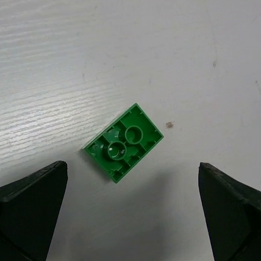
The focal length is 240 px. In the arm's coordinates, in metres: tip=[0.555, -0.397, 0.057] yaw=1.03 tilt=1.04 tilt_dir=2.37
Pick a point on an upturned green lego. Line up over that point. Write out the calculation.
Upturned green lego: pixel (124, 143)
Spot straight below the gripper: (124, 167)
Error right in the picture ≈ 0.001 m
Error up in the picture ≈ 0.017 m
Picture right, in the arm's axes = (cos(yaw), sin(yaw)) = (cos(1.03), sin(1.03)) = (0.515, 0.857)
Picture up, in the arm's axes = (-sin(yaw), cos(yaw)) = (-0.857, 0.515)
Move = error right · picture right + error up · picture up = 0.001 · (0.515, 0.857) + 0.017 · (-0.857, 0.515) = (-0.014, 0.010) m
Target = tip + move = (0.555, -0.397) + (-0.014, 0.010) = (0.541, -0.387) m
Distance to move = √((-0.014)² + 0.010²) = 0.017 m
Lined up already (within 0.02 m)? 0.017 < 0.02, so yes
